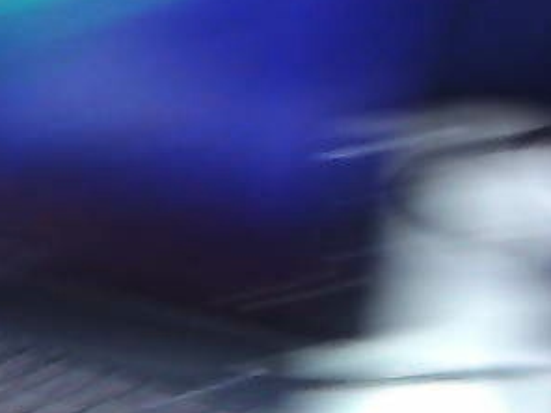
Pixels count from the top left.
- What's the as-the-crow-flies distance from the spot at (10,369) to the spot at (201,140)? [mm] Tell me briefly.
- The straight-line distance between the spot at (10,369) and the spot at (201,140) is 136 mm.
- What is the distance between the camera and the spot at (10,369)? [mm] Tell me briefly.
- The spot at (10,369) is at a depth of 356 mm.
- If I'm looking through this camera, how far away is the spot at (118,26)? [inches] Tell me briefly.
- The spot at (118,26) is at a depth of 12.0 in.
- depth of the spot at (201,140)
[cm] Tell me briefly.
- The depth of the spot at (201,140) is 31.4 cm.
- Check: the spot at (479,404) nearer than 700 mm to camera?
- yes
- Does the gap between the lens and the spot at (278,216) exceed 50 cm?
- no
